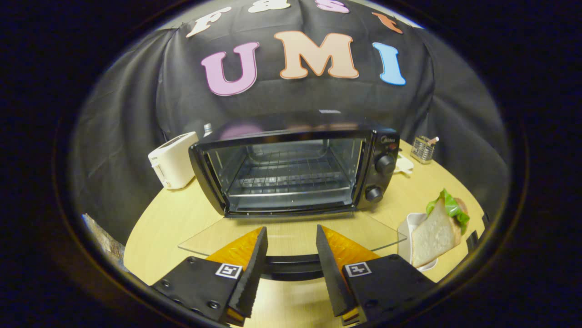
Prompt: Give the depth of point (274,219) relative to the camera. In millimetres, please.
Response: 304 millimetres

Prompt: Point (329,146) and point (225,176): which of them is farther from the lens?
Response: point (329,146)

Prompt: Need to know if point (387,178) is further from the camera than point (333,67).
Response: no

